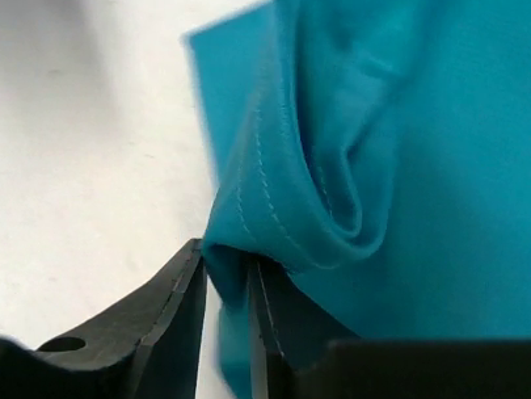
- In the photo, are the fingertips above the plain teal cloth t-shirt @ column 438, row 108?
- No.
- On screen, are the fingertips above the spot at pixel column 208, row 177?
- No.
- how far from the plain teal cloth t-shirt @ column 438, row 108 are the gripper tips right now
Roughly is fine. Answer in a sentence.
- Distance is 9 cm.
